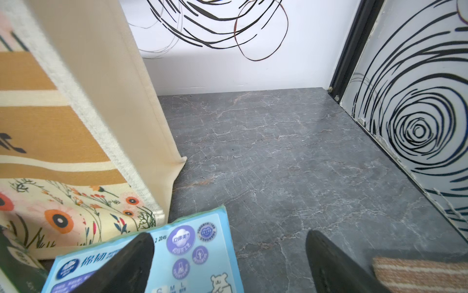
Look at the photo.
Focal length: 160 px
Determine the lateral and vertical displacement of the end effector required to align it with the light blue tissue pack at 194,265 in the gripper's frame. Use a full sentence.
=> Lining the jaws up with the light blue tissue pack at 194,265 requires a translation of 0.025 meters to the left and 0.032 meters down.
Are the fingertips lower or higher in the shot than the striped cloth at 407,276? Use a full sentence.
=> The fingertips are higher in the shot.
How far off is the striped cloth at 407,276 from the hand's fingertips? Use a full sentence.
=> Measured at the fingertips, my distance to the striped cloth at 407,276 is 0.168 meters.
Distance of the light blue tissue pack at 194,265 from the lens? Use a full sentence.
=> The estimated depth of the light blue tissue pack at 194,265 from the camera is 0.114 meters.
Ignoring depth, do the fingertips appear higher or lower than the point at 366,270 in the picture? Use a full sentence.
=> In the picture, the fingertips appear higher than the point at 366,270.
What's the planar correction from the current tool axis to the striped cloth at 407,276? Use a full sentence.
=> In the tool frame, pointing the fingers straight at the striped cloth at 407,276 calls for a shift of 0.152 meters to the right and 0.068 meters down.
